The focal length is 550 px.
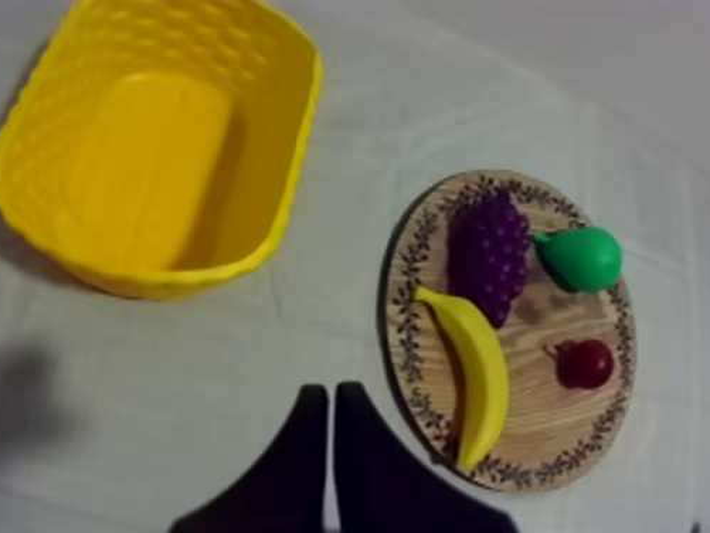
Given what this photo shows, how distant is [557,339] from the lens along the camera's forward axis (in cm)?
53.6

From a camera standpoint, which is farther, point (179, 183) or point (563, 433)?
point (563, 433)

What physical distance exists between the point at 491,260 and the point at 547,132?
22.7cm

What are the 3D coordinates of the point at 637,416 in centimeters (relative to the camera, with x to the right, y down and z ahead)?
(31.2, 16.2, 53.0)

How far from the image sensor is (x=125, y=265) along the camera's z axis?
398 millimetres

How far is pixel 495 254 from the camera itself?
489 millimetres

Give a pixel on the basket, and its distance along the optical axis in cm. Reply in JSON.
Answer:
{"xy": [153, 141], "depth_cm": 43.9}

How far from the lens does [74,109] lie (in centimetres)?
38.2

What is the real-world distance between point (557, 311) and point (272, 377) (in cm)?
30.7

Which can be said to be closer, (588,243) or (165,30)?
(165,30)

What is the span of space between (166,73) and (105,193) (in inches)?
5.12

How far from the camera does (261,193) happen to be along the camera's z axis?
39.0 cm

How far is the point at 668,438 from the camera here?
53.9cm

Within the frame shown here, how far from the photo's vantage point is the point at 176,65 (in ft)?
1.486

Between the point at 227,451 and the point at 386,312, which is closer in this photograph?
the point at 227,451

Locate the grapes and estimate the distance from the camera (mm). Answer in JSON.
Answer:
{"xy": [489, 255], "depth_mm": 489}

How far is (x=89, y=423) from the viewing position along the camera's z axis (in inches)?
14.02

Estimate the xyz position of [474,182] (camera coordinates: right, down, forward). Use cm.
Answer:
(12.0, -8.5, 54.1)

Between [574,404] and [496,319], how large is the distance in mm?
138
